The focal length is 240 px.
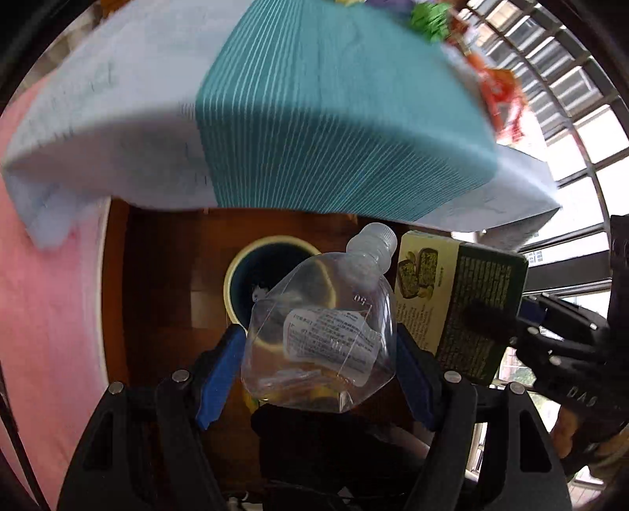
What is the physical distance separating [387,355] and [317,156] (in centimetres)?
13.2

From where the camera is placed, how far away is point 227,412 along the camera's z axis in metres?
0.647

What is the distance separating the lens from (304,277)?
10.3 cm

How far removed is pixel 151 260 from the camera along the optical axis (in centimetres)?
66.3

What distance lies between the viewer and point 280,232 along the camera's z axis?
77.1 cm

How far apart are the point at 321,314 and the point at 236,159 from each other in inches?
5.00

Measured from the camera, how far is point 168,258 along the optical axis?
680 millimetres

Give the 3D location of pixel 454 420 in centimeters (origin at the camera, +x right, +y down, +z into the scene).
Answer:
(3.9, 4.2, 4.8)

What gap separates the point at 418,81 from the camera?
0.142 meters

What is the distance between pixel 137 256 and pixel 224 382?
798 mm

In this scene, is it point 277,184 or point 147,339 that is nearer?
point 277,184

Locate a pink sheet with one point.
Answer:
(47, 295)

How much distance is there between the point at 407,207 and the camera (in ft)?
0.772

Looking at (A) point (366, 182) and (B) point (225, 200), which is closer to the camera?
(A) point (366, 182)

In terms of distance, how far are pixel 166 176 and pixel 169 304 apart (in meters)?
0.635

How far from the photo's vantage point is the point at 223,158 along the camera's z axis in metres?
0.151

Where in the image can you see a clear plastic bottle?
[326,334]

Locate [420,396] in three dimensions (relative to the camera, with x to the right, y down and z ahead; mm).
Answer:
(36, 44, 67)

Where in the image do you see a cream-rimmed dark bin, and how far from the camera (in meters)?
(235,275), 0.512 meters

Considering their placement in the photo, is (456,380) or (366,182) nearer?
(456,380)
